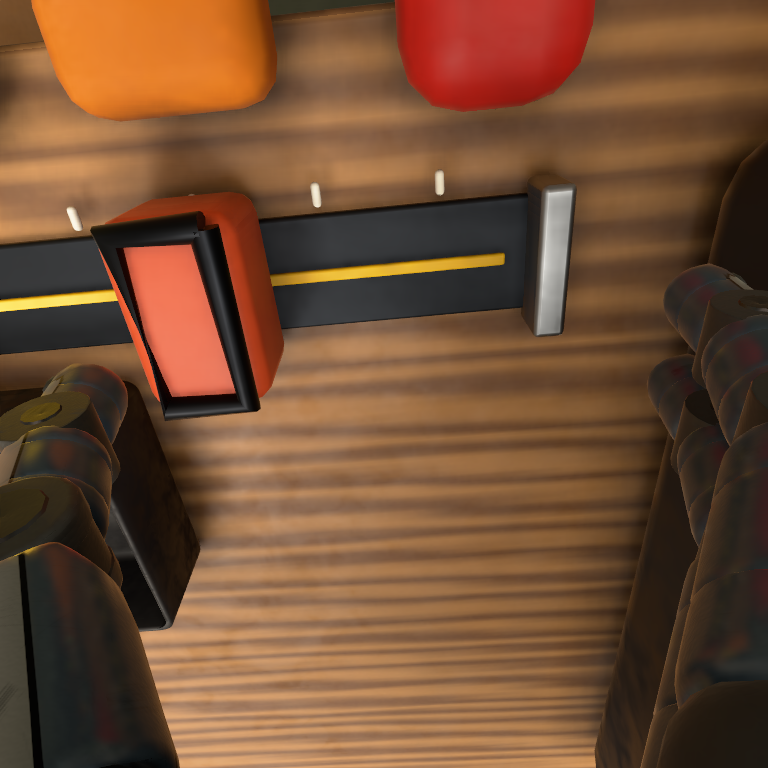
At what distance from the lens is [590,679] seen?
443 millimetres

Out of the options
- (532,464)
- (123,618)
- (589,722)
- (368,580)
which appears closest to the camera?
(123,618)

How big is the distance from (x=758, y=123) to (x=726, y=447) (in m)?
0.207

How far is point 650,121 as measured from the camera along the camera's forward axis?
22.5 cm

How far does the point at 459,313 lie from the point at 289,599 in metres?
0.254

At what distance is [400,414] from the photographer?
0.988 ft

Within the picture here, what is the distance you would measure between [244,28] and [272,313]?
11.2 centimetres

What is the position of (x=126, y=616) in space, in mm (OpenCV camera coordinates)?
(-34, 31, 69)

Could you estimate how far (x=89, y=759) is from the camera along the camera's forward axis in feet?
0.158

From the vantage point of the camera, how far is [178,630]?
401 mm

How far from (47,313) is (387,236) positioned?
0.176 m

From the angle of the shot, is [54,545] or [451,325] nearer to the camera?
[54,545]

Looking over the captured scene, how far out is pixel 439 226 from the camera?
241 millimetres

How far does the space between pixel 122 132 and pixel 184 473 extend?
0.192 m

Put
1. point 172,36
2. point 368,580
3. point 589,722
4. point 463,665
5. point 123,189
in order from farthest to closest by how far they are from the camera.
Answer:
point 589,722
point 463,665
point 368,580
point 123,189
point 172,36

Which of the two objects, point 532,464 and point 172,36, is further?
point 532,464

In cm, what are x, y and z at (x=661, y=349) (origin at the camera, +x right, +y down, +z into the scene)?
(15.2, -1.9, 28.2)

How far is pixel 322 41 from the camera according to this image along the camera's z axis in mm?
208

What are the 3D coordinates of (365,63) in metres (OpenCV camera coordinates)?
(-0.008, -0.132, 0.212)

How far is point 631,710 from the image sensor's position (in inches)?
14.54

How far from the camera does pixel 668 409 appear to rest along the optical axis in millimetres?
119

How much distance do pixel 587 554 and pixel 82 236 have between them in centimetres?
36.4

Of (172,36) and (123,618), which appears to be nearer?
(123,618)
